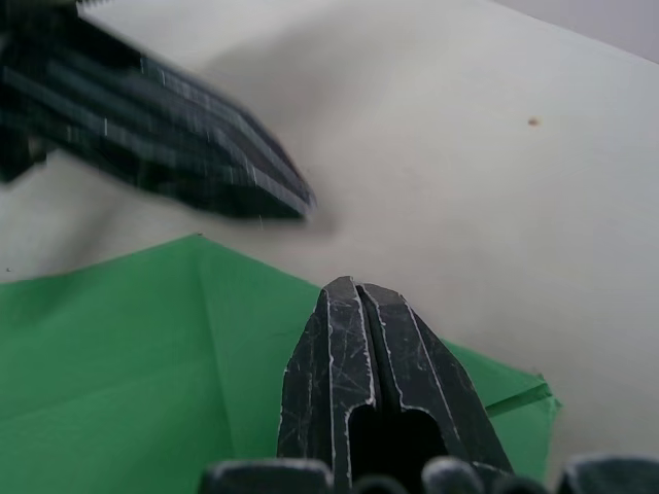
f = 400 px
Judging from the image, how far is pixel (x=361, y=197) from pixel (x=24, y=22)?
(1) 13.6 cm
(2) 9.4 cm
(2) 9.4 cm
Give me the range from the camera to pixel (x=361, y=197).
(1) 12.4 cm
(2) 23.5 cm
(1) 12.4 cm
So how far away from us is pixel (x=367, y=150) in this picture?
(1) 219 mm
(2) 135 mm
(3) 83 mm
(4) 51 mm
(2) 135 mm
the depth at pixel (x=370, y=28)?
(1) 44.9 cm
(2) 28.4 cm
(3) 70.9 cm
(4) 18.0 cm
(4) 18.0 cm
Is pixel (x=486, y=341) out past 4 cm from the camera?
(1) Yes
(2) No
(1) Yes
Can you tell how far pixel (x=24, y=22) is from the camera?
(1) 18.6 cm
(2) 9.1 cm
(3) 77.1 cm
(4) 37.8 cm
(2) 9.1 cm
